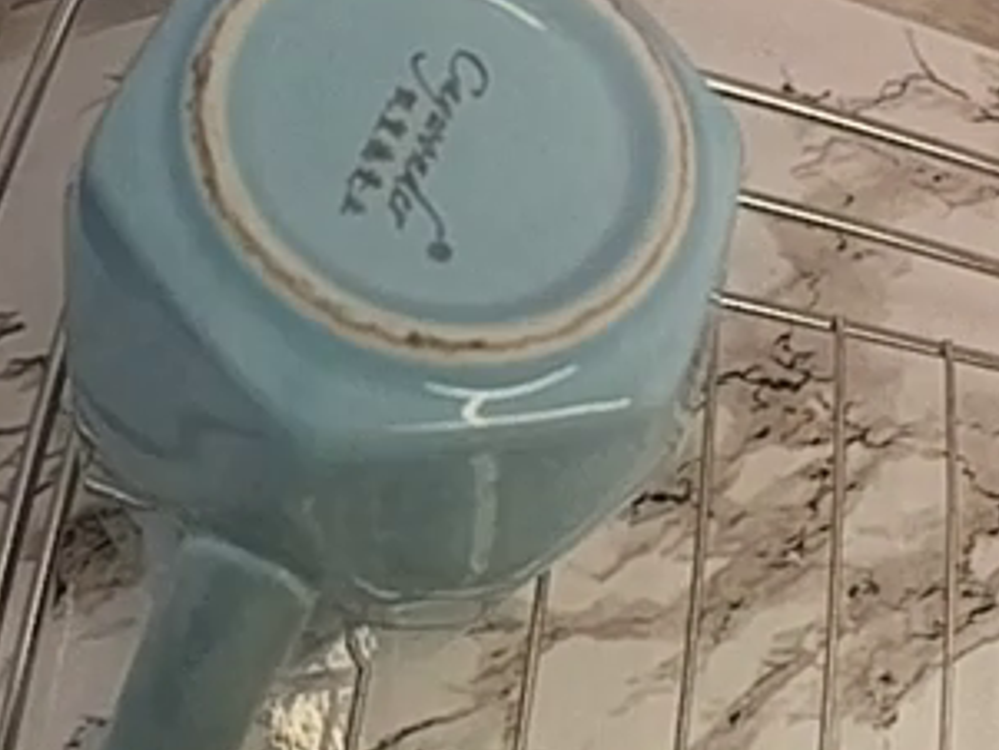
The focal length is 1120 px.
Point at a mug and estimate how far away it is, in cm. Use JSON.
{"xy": [403, 200], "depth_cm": 9.7}
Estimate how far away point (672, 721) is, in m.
0.214
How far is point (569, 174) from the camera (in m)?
0.101
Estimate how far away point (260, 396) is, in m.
0.091
